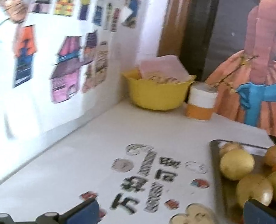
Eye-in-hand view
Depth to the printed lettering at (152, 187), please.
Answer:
30.8 cm.
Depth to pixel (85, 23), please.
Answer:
37.2 cm.
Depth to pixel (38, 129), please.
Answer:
31.0 cm.
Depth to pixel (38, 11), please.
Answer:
26.5 cm.
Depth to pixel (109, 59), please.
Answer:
54.9 cm.
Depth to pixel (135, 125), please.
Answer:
54.0 cm.
